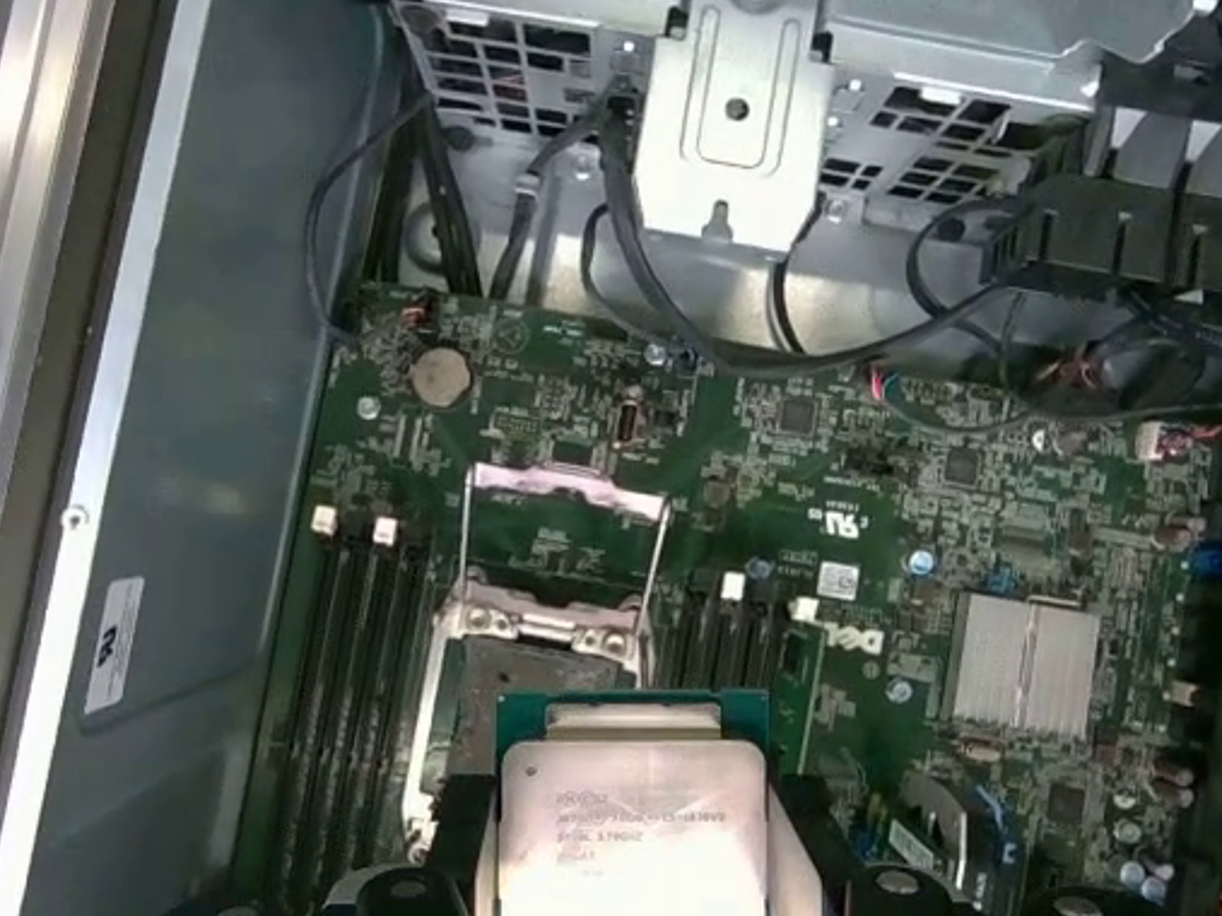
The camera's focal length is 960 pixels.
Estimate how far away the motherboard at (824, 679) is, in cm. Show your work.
Physical size ≈ 30.3 cm
Edge pixels: (284, 590), (1169, 737)
Apparent size = √((1169 - 284)² + (737 - 590)²) = 897 px
Distance from the camera = focal length × physical size / apparent size = 960 × 30.3 / 897 = 32.4 cm
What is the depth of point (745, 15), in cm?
25.4
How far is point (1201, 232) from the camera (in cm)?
25.5
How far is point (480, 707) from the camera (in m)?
0.320
